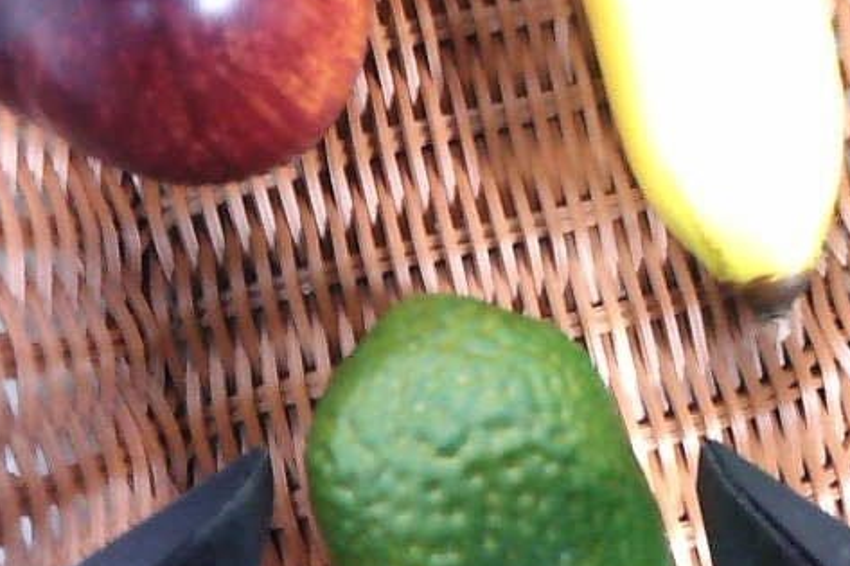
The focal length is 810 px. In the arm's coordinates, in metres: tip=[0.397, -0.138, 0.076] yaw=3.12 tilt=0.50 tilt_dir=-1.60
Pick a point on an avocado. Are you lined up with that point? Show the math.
Avocado: at (491, 525)
Spot straight below the gripper: (494, 468)
Error right in the image: about -0.001 m
Error up in the image: about -0.007 m
Image right, in the arm's axes = (cos(yaw), sin(yaw)) = (cos(3.12), sin(3.12)) = (-1.000, 0.022)
Image up, in the arm's axes = (-sin(yaw), cos(yaw)) = (-0.022, -1.000)
Move = error right * image right + error up * image up = -0.001 * (-1.000, 0.022) + (-0.007) * (-0.022, -1.000) = (0.001, 0.007) m
New position = tip + move = (0.397, -0.138) + (0.001, 0.007) = (0.398, -0.131) m
Length of the move = sqrt(0.001^2 + 0.007^2) = 0.007 m
Lined up (within 0.02 m)? 0.007 < 0.02, so yes
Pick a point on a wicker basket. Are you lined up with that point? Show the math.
Wicker basket: at (491, 182)
Spot straight below the gripper: (494, 468)
Error right in the image: about 0.000 m
Error up in the image: about 0.054 m
Image right, in the arm's axes = (cos(yaw), sin(yaw)) = (cos(3.12), sin(3.12)) = (-1.000, 0.022)
Image up, in the arm's axes = (-sin(yaw), cos(yaw)) = (-0.022, -1.000)
Move = error right * image right + error up * image up = 0.000 * (-1.000, 0.022) + 0.054 * (-0.022, -1.000) = (-0.001, -0.054) m
New position = tip + move = (0.397, -0.138) + (-0.001, -0.054) = (0.396, -0.192) m
Length of the move = sqrt((-0.001)^2 + (-0.054)^2) = 0.054 m
Lined up (within 0.02 m)? 0.054 >= 0.02, so no
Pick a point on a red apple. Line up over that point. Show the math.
Red apple: at (133, 2)
Spot straight below the gripper: (494, 468)
Error right in the image: about -0.048 m
Error up in the image: about 0.064 m
Image right, in the arm's axes = (cos(yaw), sin(yaw)) = (cos(3.12), sin(3.12)) = (-1.000, 0.022)
Image up, in the arm's axes = (-sin(yaw), cos(yaw)) = (-0.022, -1.000)
Move = error right * image right + error up * image up = -0.048 * (-1.000, 0.022) + 0.064 * (-0.022, -1.000) = (0.047, -0.065) m
New position = tip + move = (0.397, -0.138) + (0.047, -0.065) = (0.444, -0.203) m
Length of the move = sqrt(0.047^2 + (-0.065)^2) = 0.080 m
Lined up already (within 0.02 m)? 0.080 >= 0.02, so no
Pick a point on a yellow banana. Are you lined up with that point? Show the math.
Yellow banana: at (707, 38)
Spot straight below the gripper: (494, 468)
Error right in the image: about 0.035 m
Error up in the image: about 0.068 m
Image right, in the arm's axes = (cos(yaw), sin(yaw)) = (cos(3.12), sin(3.12)) = (-1.000, 0.022)
Image up, in the arm's axes = (-sin(yaw), cos(yaw)) = (-0.022, -1.000)
Move = error right * image right + error up * image up = 0.035 * (-1.000, 0.022) + 0.068 * (-0.022, -1.000) = (-0.036, -0.067) m
New position = tip + move = (0.397, -0.138) + (-0.036, -0.067) = (0.361, -0.205) m
Length of the move = sqrt((-0.036)^2 + (-0.067)^2) = 0.076 m
Lined up (within 0.02 m)? 0.076 >= 0.02, so no
